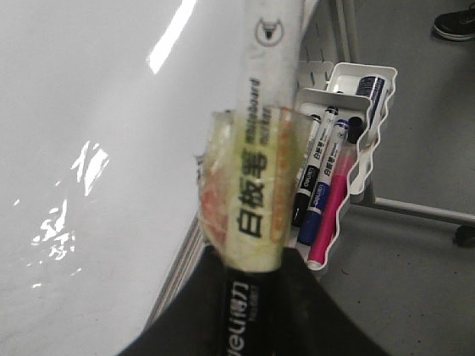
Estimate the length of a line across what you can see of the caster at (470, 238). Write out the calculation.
Physical size ≈ 5.2 cm
Endpoints: (470, 227), (470, 248)
Size in pixels = 248 − 227 = 21 px
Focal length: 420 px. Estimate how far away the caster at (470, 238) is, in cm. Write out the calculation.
Distance from the camera = focal length × physical size ÷ size in pixels = 420 × 5.2 ÷ 21 = 104.0 cm
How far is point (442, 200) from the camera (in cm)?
108.8
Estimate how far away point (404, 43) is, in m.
1.409
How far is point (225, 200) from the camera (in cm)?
9.9
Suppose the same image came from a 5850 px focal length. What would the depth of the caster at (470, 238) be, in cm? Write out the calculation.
Distance from the camera = focal length × physical size ÷ size in pixels = 5850 × 5.2 ÷ 21 = 1448.6 cm
